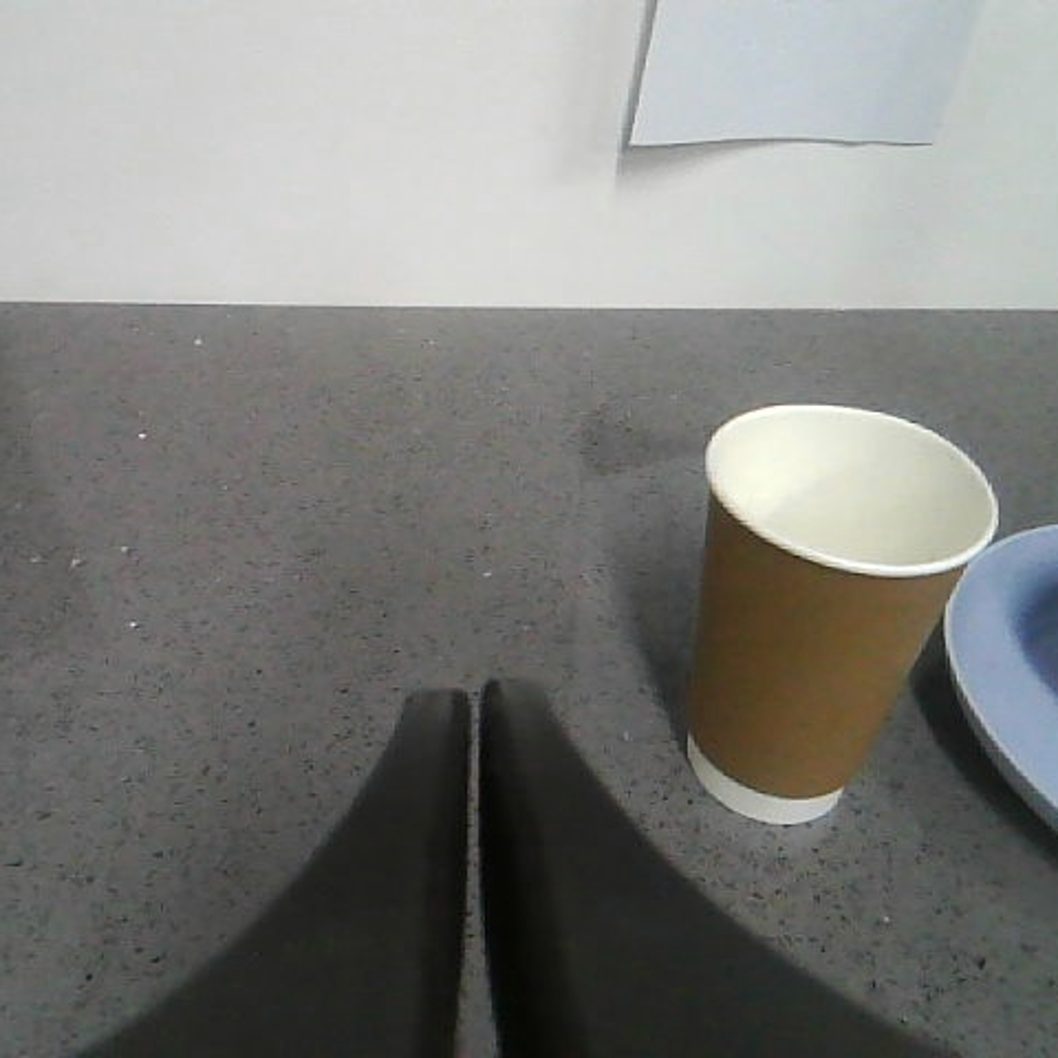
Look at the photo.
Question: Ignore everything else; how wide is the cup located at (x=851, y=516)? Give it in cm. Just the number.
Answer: 7.2

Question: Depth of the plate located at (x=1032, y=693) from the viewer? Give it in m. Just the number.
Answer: 0.429

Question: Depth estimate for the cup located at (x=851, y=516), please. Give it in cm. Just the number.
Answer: 38.0

